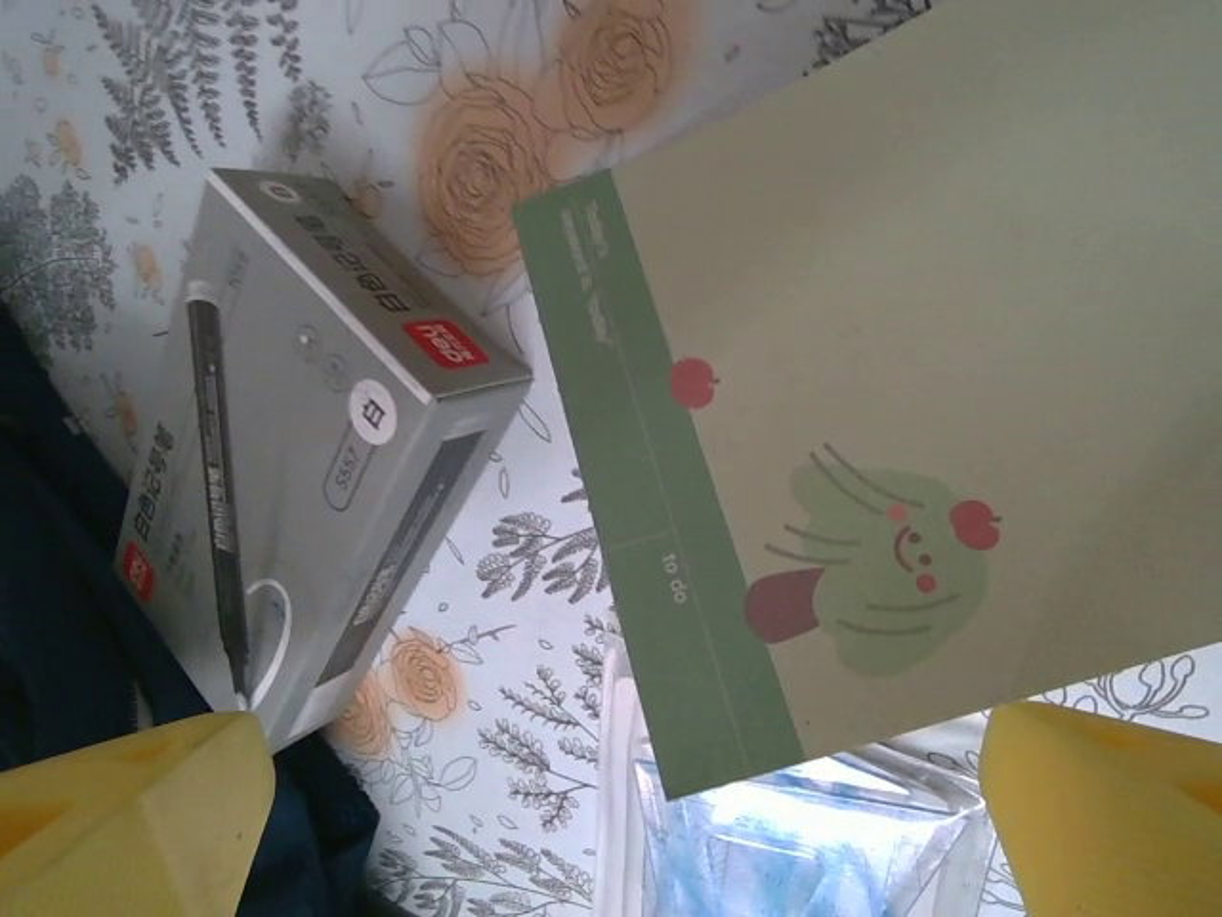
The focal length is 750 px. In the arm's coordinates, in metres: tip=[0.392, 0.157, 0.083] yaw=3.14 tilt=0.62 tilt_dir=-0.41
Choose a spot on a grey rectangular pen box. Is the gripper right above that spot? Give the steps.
Grey rectangular pen box: at (327, 459)
Where the gripper would land: (810, 571)
Gap right in the image ≈ -0.102 m
Gap up in the image ≈ 0.020 m
Image right, in the arm's axes = (cos(yaw), sin(yaw)) = (cos(3.14), sin(3.14)) = (-1.000, 0.002)
Image up, in the arm's axes = (-sin(yaw), cos(yaw)) = (-0.002, -1.000)
Move = gap right × image right + gap up × image up = -0.102 × (-1.000, 0.002) + 0.020 × (-0.002, -1.000) = (0.102, -0.020) m
Goal = tip + move = (0.392, 0.157) + (0.102, -0.020) = (0.494, 0.137) m
Distance to move = √(0.102² + (-0.020)²) = 0.104 m
Lined up (within 0.02 m)? 0.104 ≥ 0.02, so no
